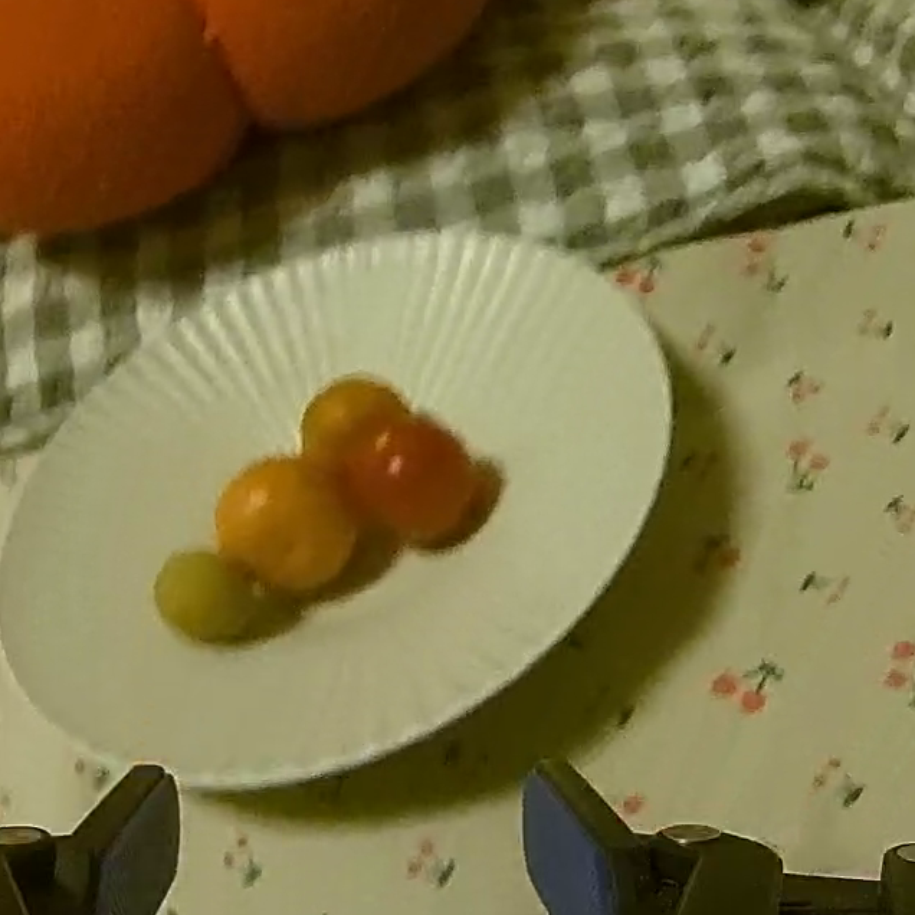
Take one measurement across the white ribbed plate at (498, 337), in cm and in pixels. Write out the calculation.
Real size ~ 20.6 cm
Edge pixels: (43, 714), (628, 301)
Apparent size = sqrt((628 - 43)**2 + (714 - 301)**2) = 716 px
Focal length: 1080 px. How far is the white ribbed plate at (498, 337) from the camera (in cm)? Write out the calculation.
Depth = focal length * real size / apparent size = 1080 * 20.6 / 716 = 31.1 cm
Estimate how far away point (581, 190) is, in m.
0.367
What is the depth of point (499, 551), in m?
0.295
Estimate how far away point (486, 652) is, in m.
0.255
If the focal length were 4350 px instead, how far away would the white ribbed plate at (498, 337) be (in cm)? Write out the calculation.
Depth = focal length * real size / apparent size = 4350 * 20.6 / 716 = 125.2 cm
